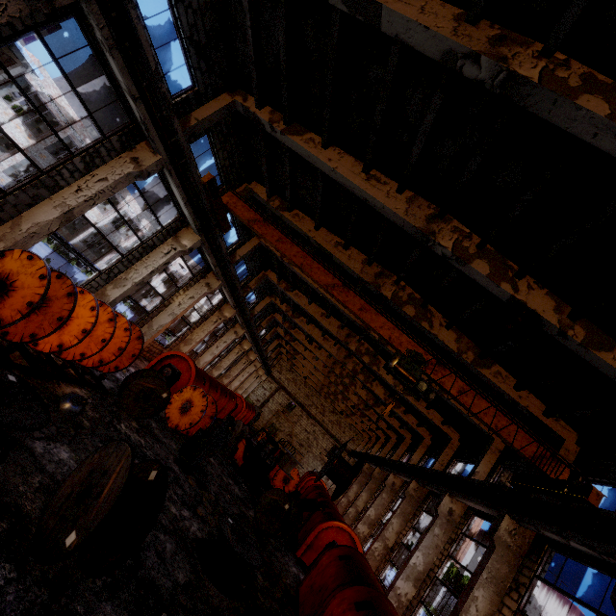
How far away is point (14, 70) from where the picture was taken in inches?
779

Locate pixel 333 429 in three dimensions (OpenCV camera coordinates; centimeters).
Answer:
(373, 1781, 4506)

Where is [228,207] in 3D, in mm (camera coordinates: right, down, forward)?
(-3503, -4437, 13586)

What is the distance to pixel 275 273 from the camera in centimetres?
2380

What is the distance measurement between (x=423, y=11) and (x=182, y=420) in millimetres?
14706

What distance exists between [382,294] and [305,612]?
10.8 m

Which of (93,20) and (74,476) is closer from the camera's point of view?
(74,476)

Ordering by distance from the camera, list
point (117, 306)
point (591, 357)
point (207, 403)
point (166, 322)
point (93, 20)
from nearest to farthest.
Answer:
1. point (93, 20)
2. point (591, 357)
3. point (207, 403)
4. point (166, 322)
5. point (117, 306)

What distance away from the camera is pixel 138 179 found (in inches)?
400

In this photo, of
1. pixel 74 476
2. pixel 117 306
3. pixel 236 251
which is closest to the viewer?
pixel 74 476

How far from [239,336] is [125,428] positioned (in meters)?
17.2

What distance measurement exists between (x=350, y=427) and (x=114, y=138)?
1737 inches

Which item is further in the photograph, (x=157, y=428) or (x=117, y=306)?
(x=117, y=306)

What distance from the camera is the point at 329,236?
1457cm

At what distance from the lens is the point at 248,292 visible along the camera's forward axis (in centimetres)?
2325

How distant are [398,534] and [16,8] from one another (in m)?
24.7

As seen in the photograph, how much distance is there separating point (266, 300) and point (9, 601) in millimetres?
24785

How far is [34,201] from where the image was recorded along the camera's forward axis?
912 cm

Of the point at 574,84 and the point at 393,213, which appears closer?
the point at 574,84

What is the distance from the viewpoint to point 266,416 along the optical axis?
1790 inches

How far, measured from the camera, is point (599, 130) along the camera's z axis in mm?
5066

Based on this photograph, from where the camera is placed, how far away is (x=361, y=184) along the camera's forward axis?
392 inches

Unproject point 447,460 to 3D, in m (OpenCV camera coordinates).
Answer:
(8.69, 9.53, 19.23)
